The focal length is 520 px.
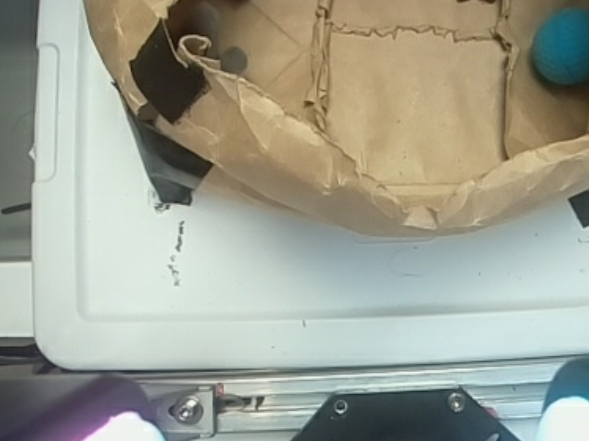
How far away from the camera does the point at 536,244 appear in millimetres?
288

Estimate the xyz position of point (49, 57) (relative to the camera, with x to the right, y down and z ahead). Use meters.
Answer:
(-0.151, -0.100, 0.323)

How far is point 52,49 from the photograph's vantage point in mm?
323

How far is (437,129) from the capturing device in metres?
0.30

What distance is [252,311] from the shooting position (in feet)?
0.97

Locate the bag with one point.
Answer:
(374, 194)

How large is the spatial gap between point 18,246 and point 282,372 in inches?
6.85

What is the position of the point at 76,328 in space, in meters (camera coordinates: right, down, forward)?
(-0.126, 0.062, 0.303)

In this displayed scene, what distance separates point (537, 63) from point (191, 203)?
8.49 inches

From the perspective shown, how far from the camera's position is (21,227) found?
1.034ft

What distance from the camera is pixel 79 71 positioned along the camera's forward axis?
1.049ft

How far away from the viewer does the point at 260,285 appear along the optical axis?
29.7cm

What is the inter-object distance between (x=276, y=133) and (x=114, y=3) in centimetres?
7.6

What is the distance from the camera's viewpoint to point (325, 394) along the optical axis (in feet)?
0.95

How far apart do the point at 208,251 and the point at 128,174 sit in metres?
0.07
